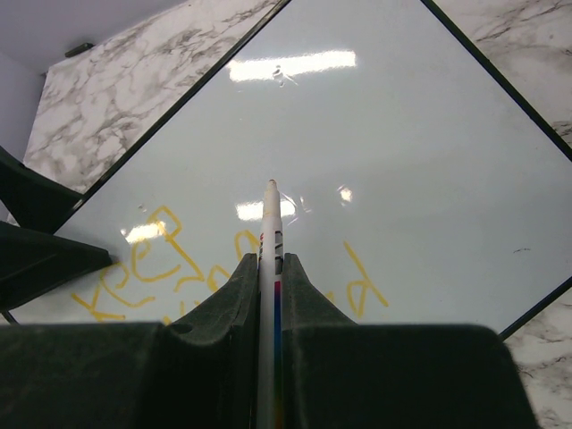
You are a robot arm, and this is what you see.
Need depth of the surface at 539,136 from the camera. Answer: About 23.0 cm.
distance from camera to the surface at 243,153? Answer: About 26.4 cm.
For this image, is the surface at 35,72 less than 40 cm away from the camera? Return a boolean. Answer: False
